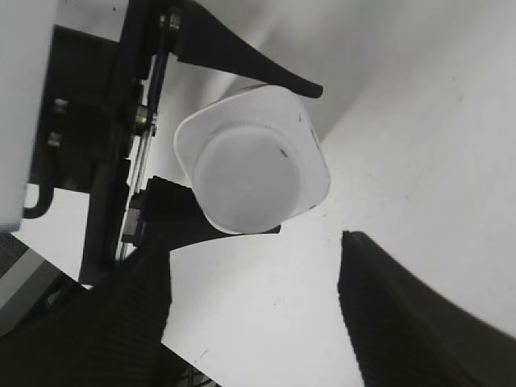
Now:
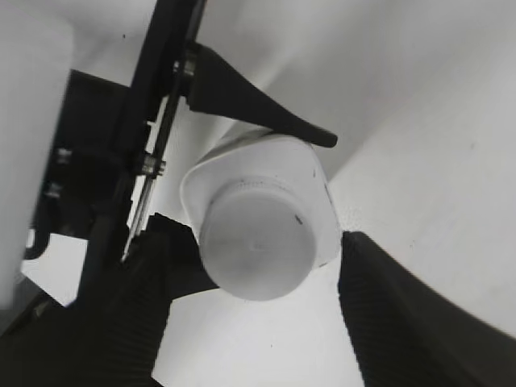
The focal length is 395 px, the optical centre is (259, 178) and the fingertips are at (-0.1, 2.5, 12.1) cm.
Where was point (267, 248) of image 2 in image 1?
[256, 180]
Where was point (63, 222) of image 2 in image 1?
[65, 175]
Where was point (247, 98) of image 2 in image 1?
[234, 50]
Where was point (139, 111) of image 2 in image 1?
[129, 65]
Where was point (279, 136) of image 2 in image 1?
[267, 84]
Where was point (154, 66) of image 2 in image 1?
[141, 19]
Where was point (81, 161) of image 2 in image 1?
[77, 110]
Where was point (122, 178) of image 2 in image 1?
[116, 128]
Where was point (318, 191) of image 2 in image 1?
[304, 134]
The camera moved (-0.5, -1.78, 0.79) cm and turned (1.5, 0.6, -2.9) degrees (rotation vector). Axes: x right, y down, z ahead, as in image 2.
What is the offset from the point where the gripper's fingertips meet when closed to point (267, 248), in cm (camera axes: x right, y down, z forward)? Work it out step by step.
Same point in image 1: (256, 180)
Lens distortion: small
Corrected for the turn = (256, 180) rotated by (-1.5, -0.6, 2.9) degrees = (252, 190)
Disparity in y = 190 - 248 = -58 px
Pixels from centre = 190 - 178 = 12 px
Depth = (focal length * move down - pixels from centre * move ahead) / disparity = (395 * (-1.78) - 12 * 0.79) / (-58) = (-703.1 - 9.48) / (-58) = -712.58 / (-58) = 12.3 cm
Right of the camera = (x - centre x) * depth / focal length = (267 - 259) * 12.3 / 395 = 0.2 cm
Down from the camera = (y - centre y) * depth / focal length = (248 - 178) * 12.3 / 395 = 2.2 cm
Offset = (right, down, depth) - fingertips = (0.2, 2.2, 12.3) - (-0.1, 2.5, 12.1) = (0.3, -0.3, 0.2) cm
Between the fingers? yes
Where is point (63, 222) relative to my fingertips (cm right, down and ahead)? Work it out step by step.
Same point in image 1: (65, 175)
Lens distortion: small
Corrected for the turn = (65, 175) rotated by (-1.5, -0.6, 2.9) degrees = (60, 175)
Disparity in y = 175 - 222 = -47 px
Pixels from centre = 175 - 178 = -3 px
Depth = (focal length * move down - pixels from centre * move ahead) / disparity = (395 * (-1.78) - (-3) * 0.79) / (-47) = (-703.1 - (-2.37)) / (-47) = -700.73 / (-47) = 14.9 cm
Right of the camera = (x - centre x) * depth / focal length = (63 - 259) * 14.9 / 395 = -7.4 cm
Down from the camera = (y - centre y) * depth / focal length = (222 - 178) * 14.9 / 395 = 1.7 cm
Offset = (right, down, depth) - fingertips = (-7.4, 1.7, 14.9) - (-0.1, 2.5, 12.1) = (-7.3, -0.8, 2.8) cm
Between the fingers? no
